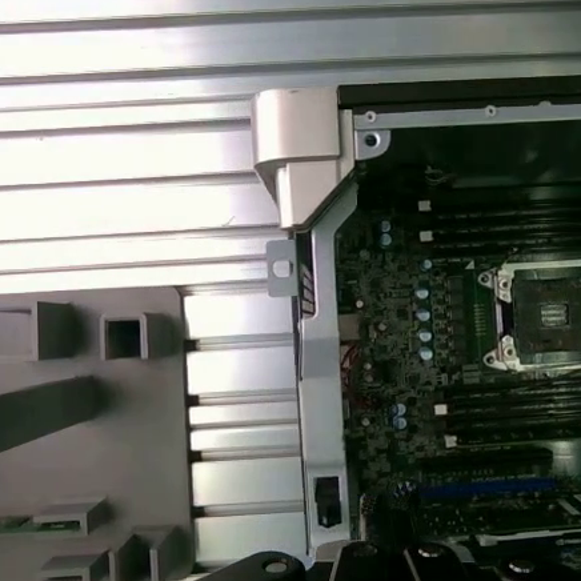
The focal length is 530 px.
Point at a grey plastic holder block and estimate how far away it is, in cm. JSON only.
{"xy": [73, 517], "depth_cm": 34.6}
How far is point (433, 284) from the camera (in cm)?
36.4
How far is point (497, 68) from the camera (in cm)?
38.9
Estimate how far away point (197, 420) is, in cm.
37.8
